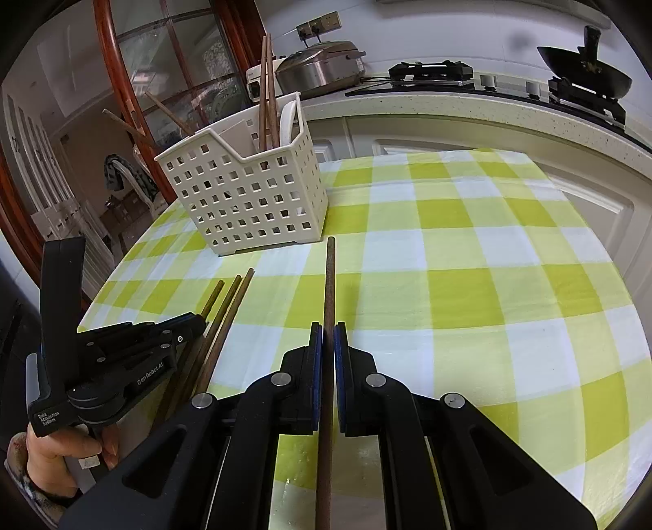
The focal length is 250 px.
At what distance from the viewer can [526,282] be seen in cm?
15.9

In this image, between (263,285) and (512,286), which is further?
(263,285)

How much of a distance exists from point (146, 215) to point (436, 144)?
442.2 centimetres

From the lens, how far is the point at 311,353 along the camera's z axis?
0.302 ft

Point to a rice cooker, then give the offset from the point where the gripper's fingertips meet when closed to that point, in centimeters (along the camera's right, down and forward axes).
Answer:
(321, 67), offset (-2.2, -71.6, 51.8)

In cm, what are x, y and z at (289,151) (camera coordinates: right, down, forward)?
(-3.2, -9.8, 19.1)

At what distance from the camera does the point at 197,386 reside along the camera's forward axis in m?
0.167

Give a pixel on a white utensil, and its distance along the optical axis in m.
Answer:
(287, 118), 0.217 m

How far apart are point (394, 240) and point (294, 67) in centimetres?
79.8

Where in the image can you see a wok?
[587, 77]

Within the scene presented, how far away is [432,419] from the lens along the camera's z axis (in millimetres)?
63

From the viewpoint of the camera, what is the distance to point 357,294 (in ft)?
0.657

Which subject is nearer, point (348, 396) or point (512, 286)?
point (348, 396)

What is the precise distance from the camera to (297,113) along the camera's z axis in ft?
0.700

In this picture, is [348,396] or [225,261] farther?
[225,261]

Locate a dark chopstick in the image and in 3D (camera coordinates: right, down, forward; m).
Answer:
(331,281), at (0.002, 0.007, 0.164)

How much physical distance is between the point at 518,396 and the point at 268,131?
0.310 metres

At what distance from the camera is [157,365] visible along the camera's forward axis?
12.2 cm

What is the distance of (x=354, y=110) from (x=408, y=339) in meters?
0.491

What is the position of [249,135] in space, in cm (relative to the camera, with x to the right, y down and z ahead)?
(-8.9, -15.2, 24.6)

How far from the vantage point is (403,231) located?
241 millimetres
